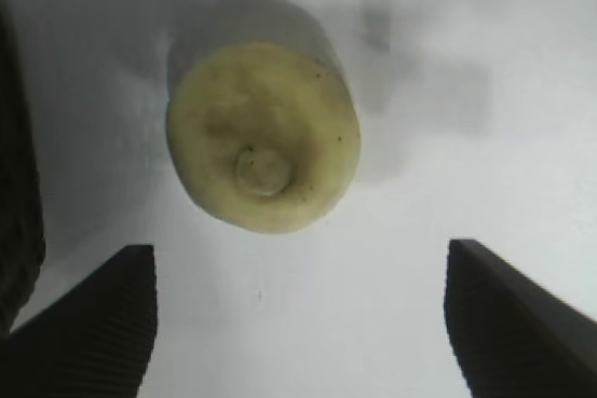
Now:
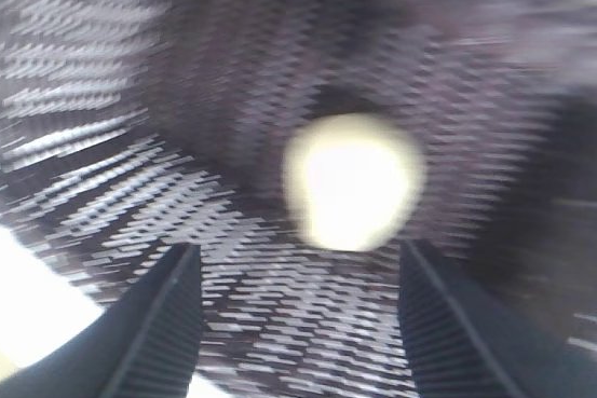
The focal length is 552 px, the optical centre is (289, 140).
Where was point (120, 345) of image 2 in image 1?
on the gripper
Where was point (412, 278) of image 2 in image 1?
on the gripper
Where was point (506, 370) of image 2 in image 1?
on the gripper
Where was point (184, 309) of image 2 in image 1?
on the gripper
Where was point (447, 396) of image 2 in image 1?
on the gripper
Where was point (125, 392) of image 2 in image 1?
on the gripper
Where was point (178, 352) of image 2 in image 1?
on the gripper
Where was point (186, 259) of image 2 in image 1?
on the gripper
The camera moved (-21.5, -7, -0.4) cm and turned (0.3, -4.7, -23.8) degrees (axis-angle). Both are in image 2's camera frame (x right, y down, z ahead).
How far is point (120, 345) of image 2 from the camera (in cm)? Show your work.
In image 1: it moves with the camera, so can't triangulate
Depth by eye ≈ 7.8 cm
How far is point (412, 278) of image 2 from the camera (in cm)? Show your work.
In image 1: it moves with the camera, so can't triangulate
Depth by eye ≈ 10.8 cm
